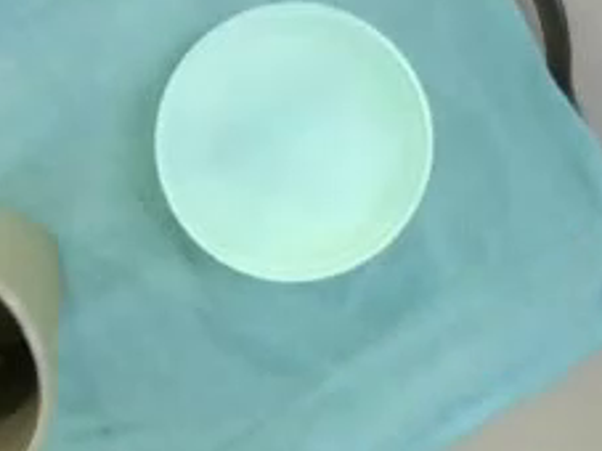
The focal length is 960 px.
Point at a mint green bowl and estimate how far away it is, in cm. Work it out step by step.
Pixel: (295, 120)
Edges: (294, 3), (294, 282)
Apparent size = 282 - 3 = 279 px
Real size ≈ 11.5 cm
Depth = focal length * real size / apparent size = 960 * 11.5 / 279 = 39.6 cm
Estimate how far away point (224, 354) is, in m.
0.447
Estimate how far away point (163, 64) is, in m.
0.414
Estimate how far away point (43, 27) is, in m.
0.398
